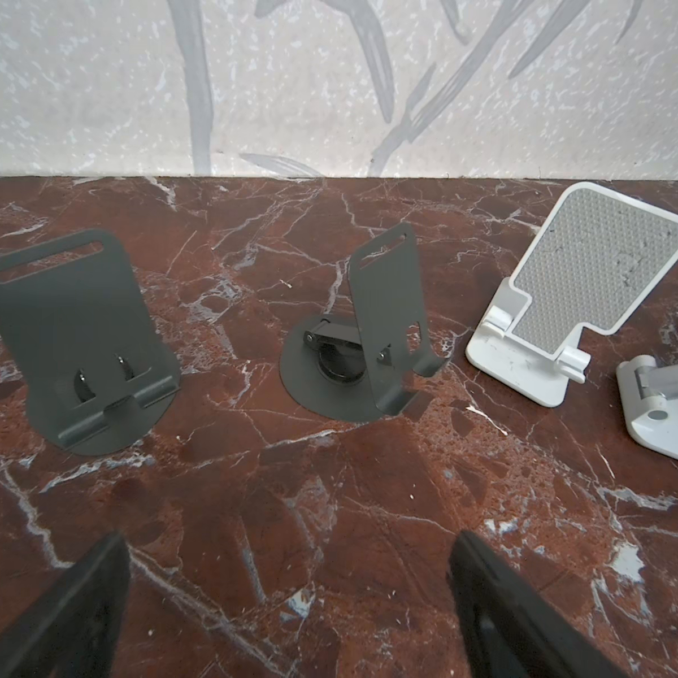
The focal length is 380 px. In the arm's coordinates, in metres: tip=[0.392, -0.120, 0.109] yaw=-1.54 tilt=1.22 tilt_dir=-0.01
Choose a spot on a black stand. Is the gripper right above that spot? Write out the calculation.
Black stand: at (98, 365)
Where the gripper would land: (267, 622)
Error right in the image ≈ -0.087 m
Error up in the image ≈ 0.087 m
Image right, in the arm's axes = (cos(yaw), sin(yaw)) = (cos(-1.54), sin(-1.54)) = (0.031, -1.000)
Image up, in the arm's axes = (-sin(yaw), cos(yaw)) = (1.000, 0.031)
Move = error right × image right + error up × image up = -0.087 × (0.031, -1.000) + 0.087 × (1.000, 0.031) = (0.084, 0.090) m
New position = tip + move = (0.392, -0.120) + (0.084, 0.090) = (0.476, -0.030) m
Length of the move = √(0.084² + 0.090²) = 0.123 m
Lined up (within 0.02 m)? 0.123 ≥ 0.02, so no
